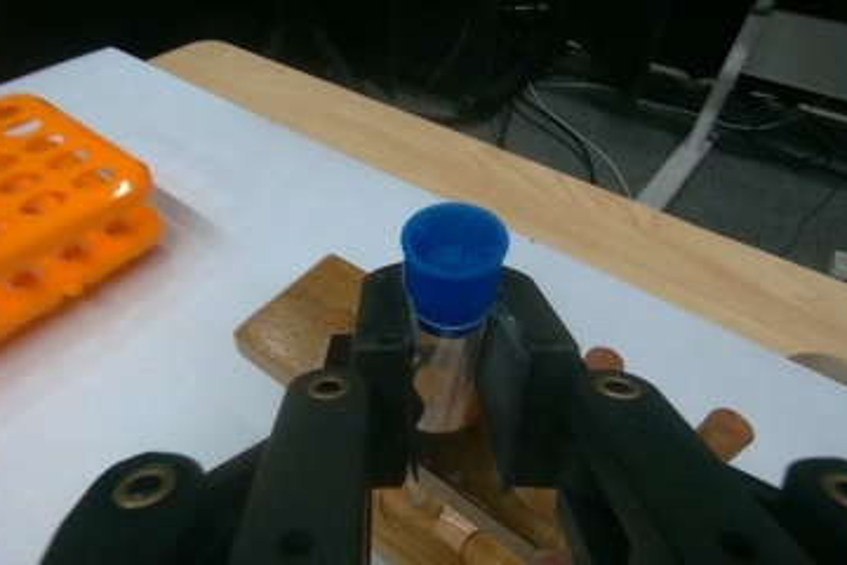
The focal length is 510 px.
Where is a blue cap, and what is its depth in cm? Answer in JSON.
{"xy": [452, 238], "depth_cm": 7.2}
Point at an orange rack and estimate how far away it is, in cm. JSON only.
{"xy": [24, 213], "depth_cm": 21.3}
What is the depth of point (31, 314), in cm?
21.4
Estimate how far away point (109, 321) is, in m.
0.230
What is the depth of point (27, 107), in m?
0.267
